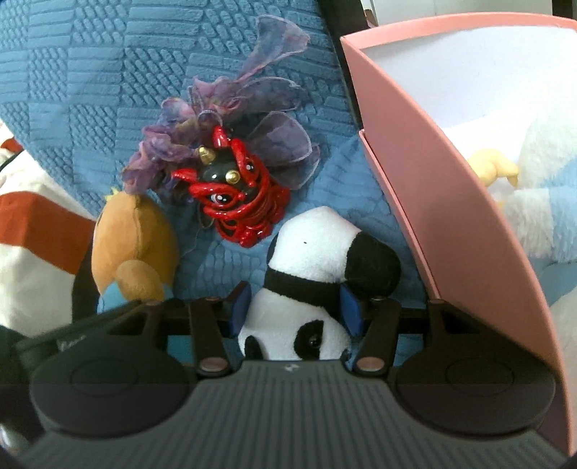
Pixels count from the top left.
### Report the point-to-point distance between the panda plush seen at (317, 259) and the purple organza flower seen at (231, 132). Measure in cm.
12.7 centimeters

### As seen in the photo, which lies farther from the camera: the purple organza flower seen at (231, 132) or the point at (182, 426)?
The purple organza flower seen at (231, 132)

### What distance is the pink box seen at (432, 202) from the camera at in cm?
10.2 centimeters

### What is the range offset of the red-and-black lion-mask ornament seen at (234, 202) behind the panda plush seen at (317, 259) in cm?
6.9 centimeters

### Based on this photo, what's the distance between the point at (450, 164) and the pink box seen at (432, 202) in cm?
3.2 centimeters

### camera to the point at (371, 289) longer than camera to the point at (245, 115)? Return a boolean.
False

